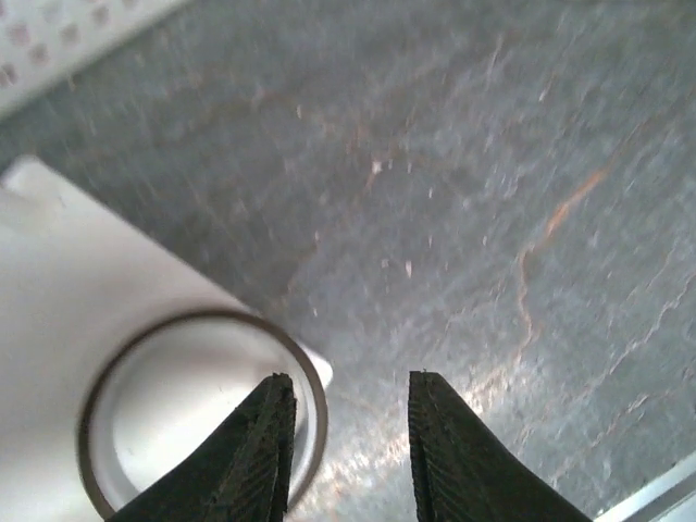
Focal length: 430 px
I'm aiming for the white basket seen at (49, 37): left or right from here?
left
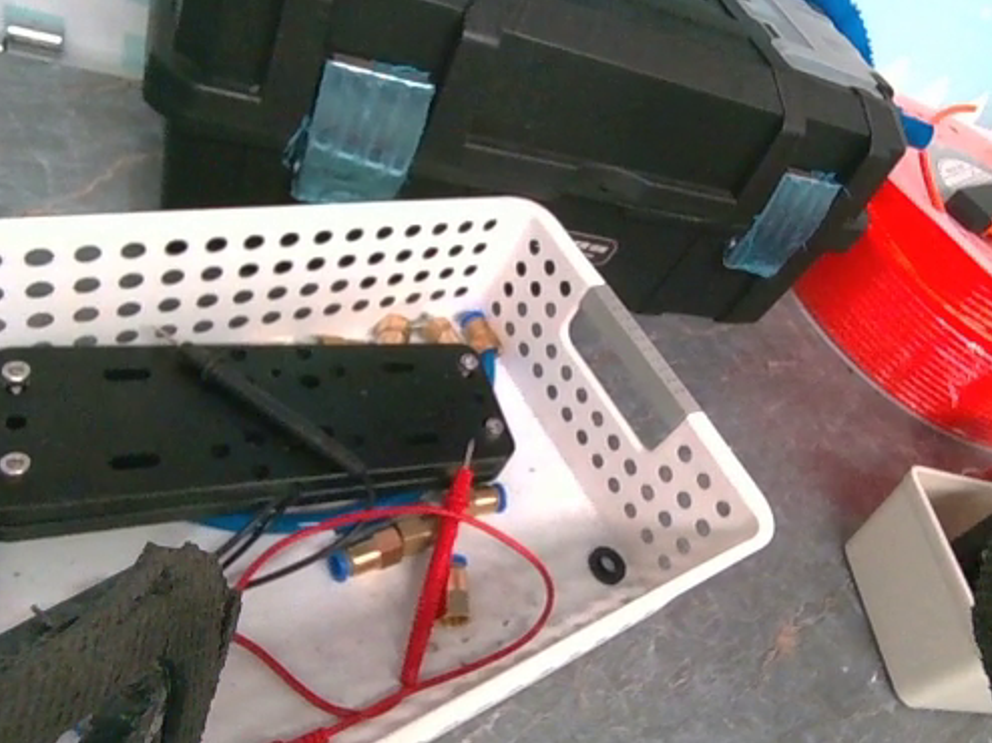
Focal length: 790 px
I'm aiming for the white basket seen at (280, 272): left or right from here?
left
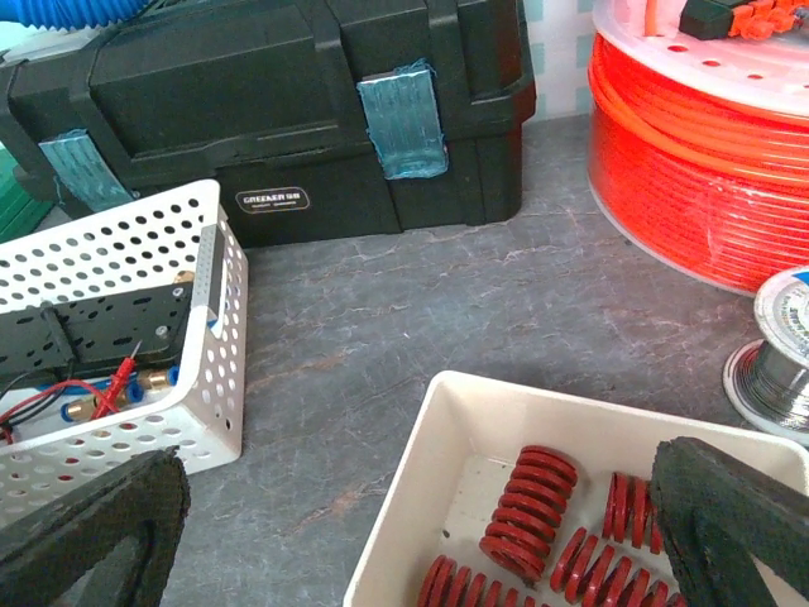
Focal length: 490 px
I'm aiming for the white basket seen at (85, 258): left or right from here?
left
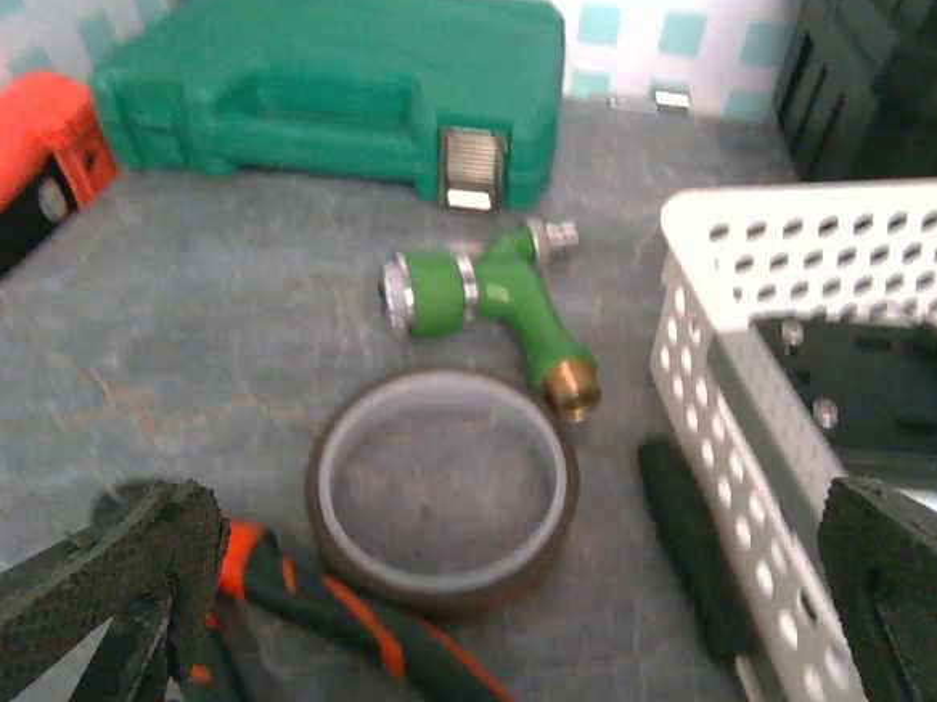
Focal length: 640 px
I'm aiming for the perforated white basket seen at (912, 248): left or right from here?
right
